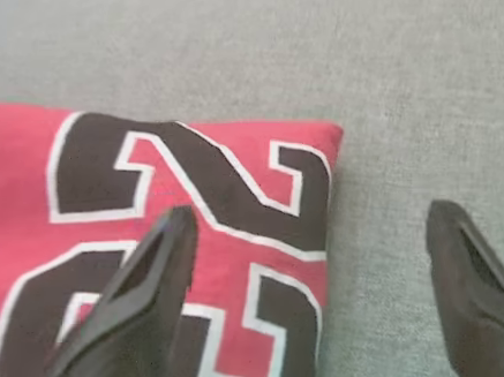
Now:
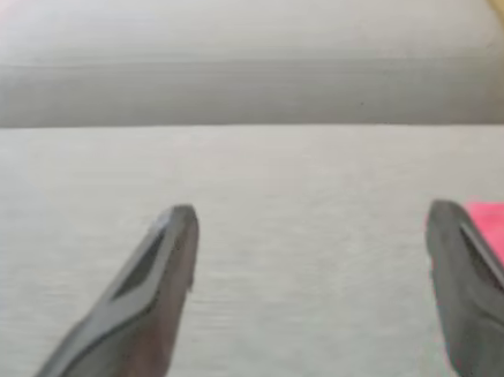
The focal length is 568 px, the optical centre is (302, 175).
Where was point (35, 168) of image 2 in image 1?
out of view
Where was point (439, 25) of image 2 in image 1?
out of view
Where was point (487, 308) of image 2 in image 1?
on the gripper
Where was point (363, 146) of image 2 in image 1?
out of view
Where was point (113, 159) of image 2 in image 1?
out of view
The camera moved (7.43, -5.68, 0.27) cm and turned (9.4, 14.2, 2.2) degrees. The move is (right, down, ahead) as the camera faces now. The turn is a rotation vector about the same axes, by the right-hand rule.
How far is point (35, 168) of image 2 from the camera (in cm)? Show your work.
In image 1: out of view, so can't triangulate
Depth by eye ≈ 31.6 cm
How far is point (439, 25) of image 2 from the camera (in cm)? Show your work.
In image 1: out of view, so can't triangulate
Depth by eye ≈ 55.1 cm
